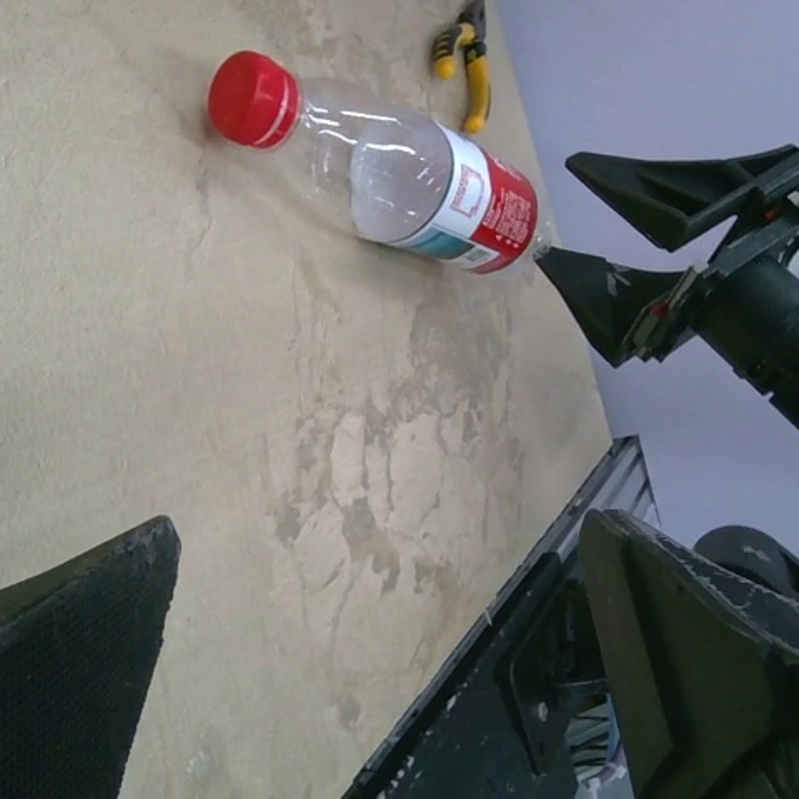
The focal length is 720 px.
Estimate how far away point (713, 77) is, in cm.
60.9
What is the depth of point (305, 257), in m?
0.317
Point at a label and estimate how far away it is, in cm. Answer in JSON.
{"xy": [478, 232], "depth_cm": 37.2}
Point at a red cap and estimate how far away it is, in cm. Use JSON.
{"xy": [253, 95], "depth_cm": 26.5}
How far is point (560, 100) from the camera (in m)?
0.671
